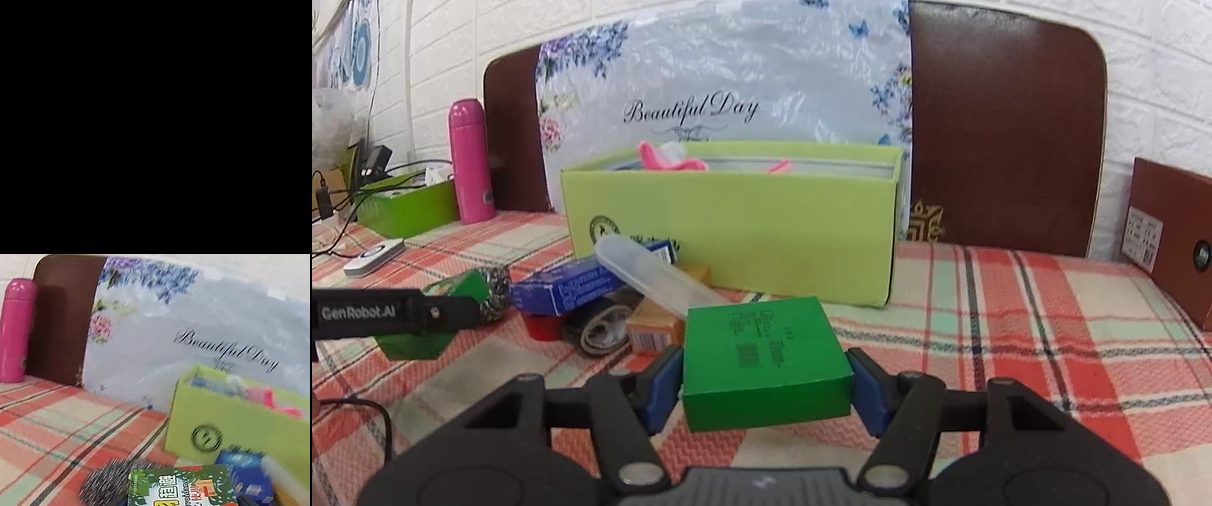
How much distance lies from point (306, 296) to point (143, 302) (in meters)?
0.28

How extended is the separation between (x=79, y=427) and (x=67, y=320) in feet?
0.82

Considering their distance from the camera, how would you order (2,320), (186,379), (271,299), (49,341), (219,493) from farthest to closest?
(49,341) > (2,320) > (271,299) > (186,379) > (219,493)

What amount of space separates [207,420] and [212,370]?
0.16 metres

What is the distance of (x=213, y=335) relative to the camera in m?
0.44

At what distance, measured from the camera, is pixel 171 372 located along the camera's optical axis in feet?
1.52

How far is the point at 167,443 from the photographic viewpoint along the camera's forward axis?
12.44 inches

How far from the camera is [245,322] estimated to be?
1.380 feet

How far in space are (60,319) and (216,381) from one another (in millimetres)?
317

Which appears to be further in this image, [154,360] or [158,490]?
[154,360]

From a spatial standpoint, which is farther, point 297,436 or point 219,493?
point 297,436

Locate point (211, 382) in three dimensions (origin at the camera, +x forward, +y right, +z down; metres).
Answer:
(0.445, 0.093, 0.003)

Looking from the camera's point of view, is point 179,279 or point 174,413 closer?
point 174,413

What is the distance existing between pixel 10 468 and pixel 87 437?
0.11 m

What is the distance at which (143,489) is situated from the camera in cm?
13.6

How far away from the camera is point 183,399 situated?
30.1cm

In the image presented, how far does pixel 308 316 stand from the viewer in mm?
393

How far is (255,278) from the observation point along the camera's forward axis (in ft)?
1.41

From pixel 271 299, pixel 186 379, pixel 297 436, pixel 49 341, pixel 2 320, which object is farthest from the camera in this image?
pixel 49 341

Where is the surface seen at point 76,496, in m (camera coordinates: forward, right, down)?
(0.213, -0.070, 0.097)

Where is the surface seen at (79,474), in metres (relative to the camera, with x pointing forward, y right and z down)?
(0.244, -0.075, 0.088)

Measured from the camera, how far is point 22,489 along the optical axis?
0.668ft

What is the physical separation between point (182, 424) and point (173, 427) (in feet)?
0.04
